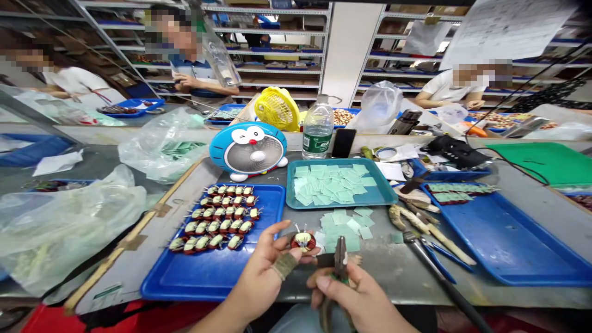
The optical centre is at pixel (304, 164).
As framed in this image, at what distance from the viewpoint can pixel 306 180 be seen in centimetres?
52.1

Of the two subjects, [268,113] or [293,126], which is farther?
[293,126]

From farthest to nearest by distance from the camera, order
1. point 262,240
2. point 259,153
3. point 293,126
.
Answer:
1. point 293,126
2. point 259,153
3. point 262,240

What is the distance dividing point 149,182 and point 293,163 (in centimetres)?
55.7

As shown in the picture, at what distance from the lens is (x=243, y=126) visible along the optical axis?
389 mm

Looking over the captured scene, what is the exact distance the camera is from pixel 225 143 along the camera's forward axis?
15.33 inches

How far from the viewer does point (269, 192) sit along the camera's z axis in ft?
1.626

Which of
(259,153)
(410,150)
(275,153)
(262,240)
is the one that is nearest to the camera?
(262,240)

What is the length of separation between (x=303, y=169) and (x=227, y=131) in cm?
30.7

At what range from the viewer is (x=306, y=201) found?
465 millimetres

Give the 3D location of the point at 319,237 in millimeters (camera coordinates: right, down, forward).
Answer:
(41, 258, 389)

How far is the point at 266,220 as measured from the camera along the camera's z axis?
1.377ft

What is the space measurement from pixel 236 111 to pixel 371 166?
0.870 meters

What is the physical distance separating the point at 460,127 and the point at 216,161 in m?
1.016

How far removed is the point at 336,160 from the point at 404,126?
343 millimetres

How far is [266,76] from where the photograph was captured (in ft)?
6.114

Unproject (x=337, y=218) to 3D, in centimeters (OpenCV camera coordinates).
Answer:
(9.8, 20.7, 42.4)

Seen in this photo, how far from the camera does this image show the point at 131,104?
102.4cm

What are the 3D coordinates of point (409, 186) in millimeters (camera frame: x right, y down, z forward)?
(354, 95, 490)

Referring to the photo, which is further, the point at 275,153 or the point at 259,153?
the point at 275,153

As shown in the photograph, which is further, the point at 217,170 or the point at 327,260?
the point at 217,170

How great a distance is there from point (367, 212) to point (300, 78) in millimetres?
2159

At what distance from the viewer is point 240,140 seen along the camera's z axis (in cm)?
39.2
